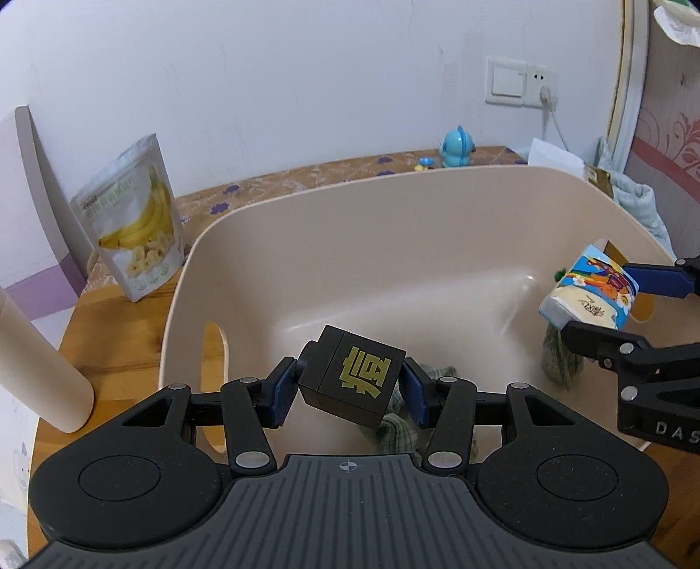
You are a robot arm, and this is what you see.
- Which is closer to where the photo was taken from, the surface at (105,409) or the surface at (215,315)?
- the surface at (215,315)
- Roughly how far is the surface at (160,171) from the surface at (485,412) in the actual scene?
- about 15.0 in
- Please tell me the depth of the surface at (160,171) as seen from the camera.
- about 12.3 in
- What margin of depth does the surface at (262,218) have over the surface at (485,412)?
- about 5.0 in
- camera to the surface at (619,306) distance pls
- about 5.4 in
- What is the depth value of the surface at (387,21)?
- about 14.4 in
